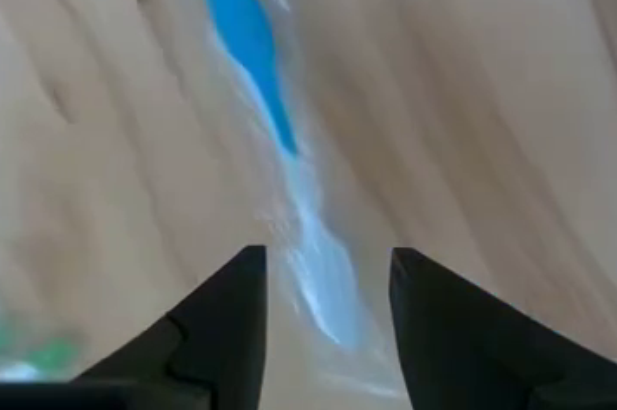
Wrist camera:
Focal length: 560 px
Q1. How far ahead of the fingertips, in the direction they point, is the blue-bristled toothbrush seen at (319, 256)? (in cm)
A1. 4.2

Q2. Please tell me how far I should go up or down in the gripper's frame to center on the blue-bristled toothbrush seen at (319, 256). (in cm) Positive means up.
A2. -2.0

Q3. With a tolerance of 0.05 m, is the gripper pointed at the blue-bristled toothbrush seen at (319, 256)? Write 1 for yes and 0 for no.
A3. 1

